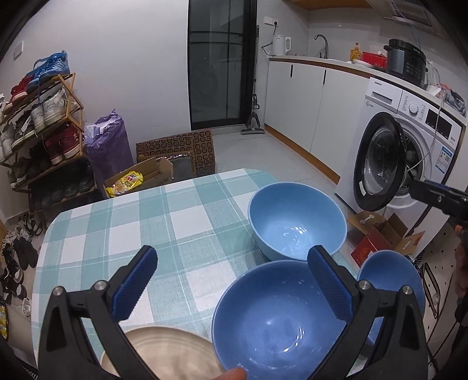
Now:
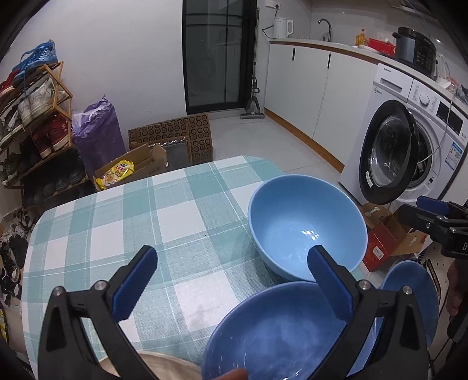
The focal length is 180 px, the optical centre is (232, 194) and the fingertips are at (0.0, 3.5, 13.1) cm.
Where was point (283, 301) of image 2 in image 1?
[276, 279]
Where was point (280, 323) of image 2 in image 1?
[276, 300]
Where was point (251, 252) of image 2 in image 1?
[251, 246]
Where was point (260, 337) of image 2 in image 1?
[258, 313]
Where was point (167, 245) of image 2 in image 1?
[179, 241]
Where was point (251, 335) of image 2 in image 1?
[250, 311]
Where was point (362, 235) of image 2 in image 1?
[342, 229]
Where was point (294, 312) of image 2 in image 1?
[288, 290]
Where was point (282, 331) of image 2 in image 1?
[278, 308]
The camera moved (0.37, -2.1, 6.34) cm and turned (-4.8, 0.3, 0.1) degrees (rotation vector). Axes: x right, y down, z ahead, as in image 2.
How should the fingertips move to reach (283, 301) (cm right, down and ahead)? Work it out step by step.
Same point in image 1: (276, 279)
Lens distortion: too large to triangulate
Estimated depth ≈ 15.7 cm
Right of the camera ≈ 5.3 cm
Down from the camera ≈ 11.2 cm
Offset = (right, down, depth) − fingertips = (5.3, 11.2, 15.7) − (0.0, 3.5, 13.1) = (5.3, 7.7, 2.6) cm
Between the fingers? no
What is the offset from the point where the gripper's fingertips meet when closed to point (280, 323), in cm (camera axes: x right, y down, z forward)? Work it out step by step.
Same point in image 1: (276, 300)
Lens distortion: too large to triangulate
Estimated depth ≈ 16.7 cm
Right of the camera ≈ 5.7 cm
Down from the camera ≈ 15.4 cm
Offset = (right, down, depth) − fingertips = (5.7, 15.4, 16.7) − (0.0, 3.5, 13.1) = (5.7, 11.9, 3.6) cm
Between the fingers? no
